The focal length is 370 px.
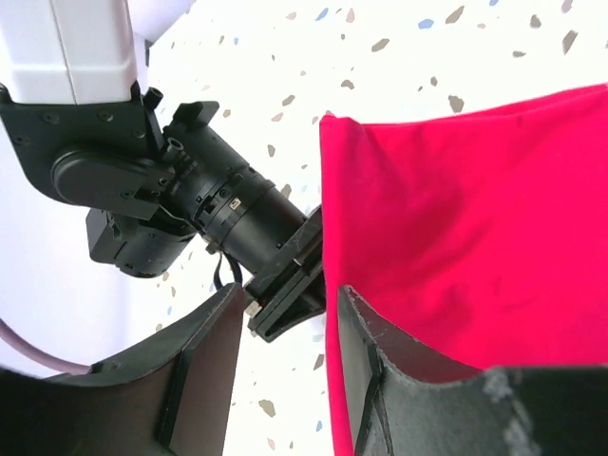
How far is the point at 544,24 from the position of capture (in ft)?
0.879

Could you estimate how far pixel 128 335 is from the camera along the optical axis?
1.791 ft

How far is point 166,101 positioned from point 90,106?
19.21 inches

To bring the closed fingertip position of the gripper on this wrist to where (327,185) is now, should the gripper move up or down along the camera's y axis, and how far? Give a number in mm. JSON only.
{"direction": "up", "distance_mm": 53}

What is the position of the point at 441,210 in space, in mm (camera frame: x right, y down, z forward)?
(91, -14, 257)

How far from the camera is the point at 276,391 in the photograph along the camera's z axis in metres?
0.358

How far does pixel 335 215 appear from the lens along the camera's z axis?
0.750 ft

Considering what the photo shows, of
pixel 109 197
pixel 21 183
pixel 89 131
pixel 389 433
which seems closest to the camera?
pixel 389 433

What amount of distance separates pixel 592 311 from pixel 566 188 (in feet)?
0.238

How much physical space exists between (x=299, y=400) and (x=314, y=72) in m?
0.338

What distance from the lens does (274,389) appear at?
362mm

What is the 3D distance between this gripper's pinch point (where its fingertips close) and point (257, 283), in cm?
8.1

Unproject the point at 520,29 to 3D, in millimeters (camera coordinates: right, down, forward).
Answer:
(160, -153, 279)

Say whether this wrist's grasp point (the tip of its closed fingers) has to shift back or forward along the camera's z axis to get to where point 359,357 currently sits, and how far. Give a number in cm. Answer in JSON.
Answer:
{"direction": "back", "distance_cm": 5.8}

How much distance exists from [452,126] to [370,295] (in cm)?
13.4

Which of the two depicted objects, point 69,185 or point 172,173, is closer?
point 69,185

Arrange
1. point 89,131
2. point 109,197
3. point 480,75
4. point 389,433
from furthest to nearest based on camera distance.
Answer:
point 480,75 → point 109,197 → point 89,131 → point 389,433

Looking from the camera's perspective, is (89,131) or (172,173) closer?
(89,131)

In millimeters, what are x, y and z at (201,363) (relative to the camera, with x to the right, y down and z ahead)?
(-26, 31, 88)

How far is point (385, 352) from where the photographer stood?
0.266 ft

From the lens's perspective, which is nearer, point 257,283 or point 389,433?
point 389,433

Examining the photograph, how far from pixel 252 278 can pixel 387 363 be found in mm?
163

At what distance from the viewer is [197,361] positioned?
0.276 ft

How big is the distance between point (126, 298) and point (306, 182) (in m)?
0.364

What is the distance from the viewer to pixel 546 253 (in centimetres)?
22.1

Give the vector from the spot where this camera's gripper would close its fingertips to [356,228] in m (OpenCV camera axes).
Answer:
(0.038, -0.026, 0.088)

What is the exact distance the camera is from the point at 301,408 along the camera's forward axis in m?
0.337
